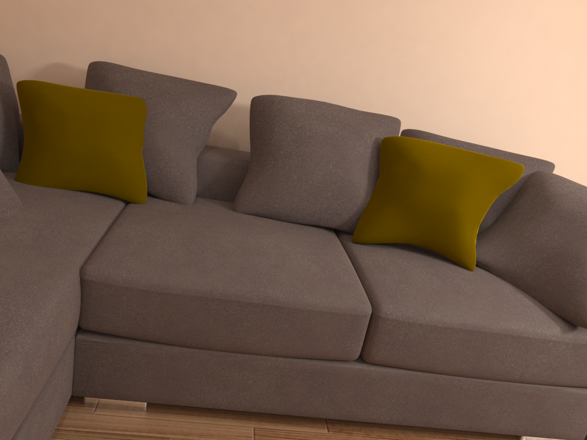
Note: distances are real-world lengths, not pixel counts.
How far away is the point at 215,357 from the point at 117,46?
1.85 meters

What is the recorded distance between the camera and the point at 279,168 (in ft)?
7.78

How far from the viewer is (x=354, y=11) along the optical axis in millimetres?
2801

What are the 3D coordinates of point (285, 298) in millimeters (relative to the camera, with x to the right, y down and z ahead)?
(-26, 266, 1729)

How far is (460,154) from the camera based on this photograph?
2344 millimetres

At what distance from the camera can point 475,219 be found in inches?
87.3

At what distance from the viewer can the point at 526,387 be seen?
6.42ft

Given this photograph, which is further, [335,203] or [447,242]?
[335,203]

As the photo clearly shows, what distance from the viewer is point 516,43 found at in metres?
2.94

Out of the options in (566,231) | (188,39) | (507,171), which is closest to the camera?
(566,231)

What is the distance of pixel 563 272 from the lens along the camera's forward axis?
2007 millimetres

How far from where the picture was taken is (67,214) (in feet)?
6.43

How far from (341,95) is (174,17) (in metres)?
1.01

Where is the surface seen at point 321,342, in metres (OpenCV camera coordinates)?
(0.10, 0.43, 1.79)

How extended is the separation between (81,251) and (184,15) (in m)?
1.57

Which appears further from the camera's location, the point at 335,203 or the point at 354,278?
the point at 335,203

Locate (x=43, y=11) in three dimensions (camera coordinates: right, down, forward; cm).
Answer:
(-130, -109, 266)

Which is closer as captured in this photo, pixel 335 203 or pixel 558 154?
pixel 335 203

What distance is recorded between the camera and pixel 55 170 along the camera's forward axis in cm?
217

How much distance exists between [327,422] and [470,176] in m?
1.19

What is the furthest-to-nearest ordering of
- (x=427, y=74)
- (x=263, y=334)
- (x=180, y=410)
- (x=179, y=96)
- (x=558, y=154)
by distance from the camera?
(x=558, y=154) → (x=427, y=74) → (x=179, y=96) → (x=180, y=410) → (x=263, y=334)

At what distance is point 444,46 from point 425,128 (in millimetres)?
476

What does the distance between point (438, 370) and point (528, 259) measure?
2.09 feet
